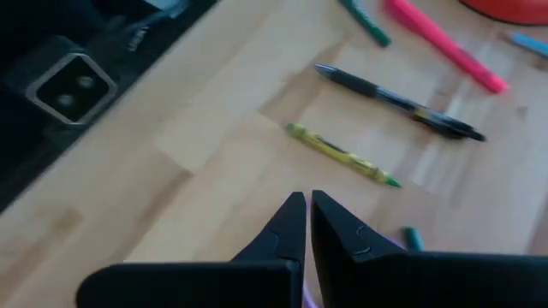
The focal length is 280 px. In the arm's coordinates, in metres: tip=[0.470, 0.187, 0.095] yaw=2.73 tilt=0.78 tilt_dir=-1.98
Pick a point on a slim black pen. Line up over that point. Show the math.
Slim black pen: pixel (400, 102)
Spot straight below the gripper: (295, 236)
Gap right in the picture ≈ 0.085 m
Gap up in the picture ≈ 0.100 m
Picture right, in the arm's axes = (cos(yaw), sin(yaw)) = (cos(2.73), sin(2.73)) = (-0.916, 0.400)
Picture up, in the arm's axes = (-sin(yaw), cos(yaw)) = (-0.400, -0.916)
Move = gap right · picture right + gap up · picture up = 0.085 · (-0.916, 0.400) + 0.100 · (-0.400, -0.916) = (-0.118, -0.058) m
Target = tip + move = (0.470, 0.187) + (-0.118, -0.058) = (0.352, 0.129) m
Length of the move = √((-0.118)² + (-0.058)²) = 0.131 m
Already lined up (within 0.02 m)? 0.131 ≥ 0.02, so no
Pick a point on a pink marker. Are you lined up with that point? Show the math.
Pink marker: pixel (445, 45)
Spot straight below the gripper: (295, 236)
Gap right in the picture ≈ 0.134 m
Gap up in the picture ≈ 0.156 m
Picture right, in the arm's axes = (cos(yaw), sin(yaw)) = (cos(2.73), sin(2.73)) = (-0.916, 0.400)
Picture up, in the arm's axes = (-sin(yaw), cos(yaw)) = (-0.400, -0.916)
Move = gap right · picture right + gap up · picture up = 0.134 · (-0.916, 0.400) + 0.156 · (-0.400, -0.916) = (-0.185, -0.089) m
Target = tip + move = (0.470, 0.187) + (-0.185, -0.089) = (0.285, 0.098) m
Length of the move = √((-0.185)² + (-0.089)²) = 0.205 m
Lined up (within 0.02 m)? 0.205 ≥ 0.02, so no
